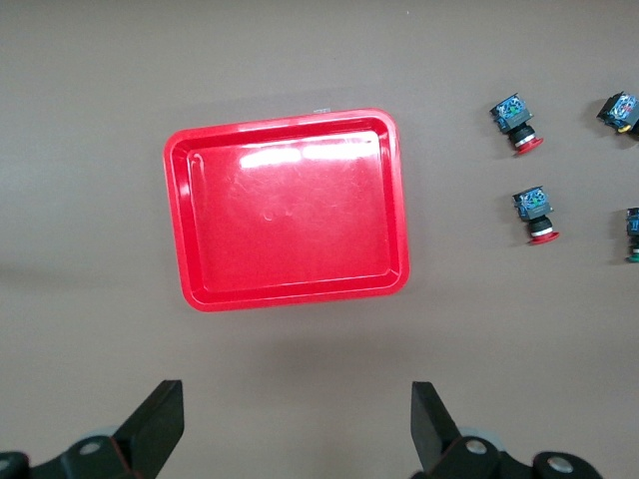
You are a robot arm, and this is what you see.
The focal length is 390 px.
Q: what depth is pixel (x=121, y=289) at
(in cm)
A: 61.4 cm
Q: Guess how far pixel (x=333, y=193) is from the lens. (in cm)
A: 57.8 cm
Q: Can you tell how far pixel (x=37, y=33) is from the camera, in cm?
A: 56.7 cm
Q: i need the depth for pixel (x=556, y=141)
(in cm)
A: 55.7 cm
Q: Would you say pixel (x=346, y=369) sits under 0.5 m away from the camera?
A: Nope
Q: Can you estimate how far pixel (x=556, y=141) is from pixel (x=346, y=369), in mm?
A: 466 mm
